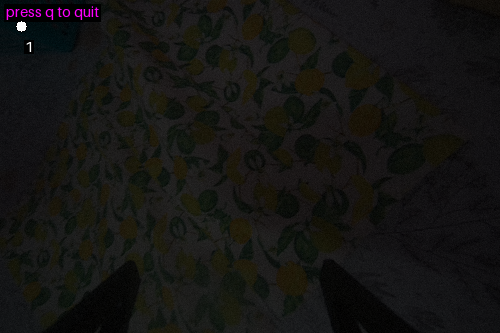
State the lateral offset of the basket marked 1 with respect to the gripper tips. Left by 24.9 centimetres
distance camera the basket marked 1 Approx. 22.9 centimetres
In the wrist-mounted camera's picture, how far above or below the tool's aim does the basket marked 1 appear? Up by 12.4 centimetres
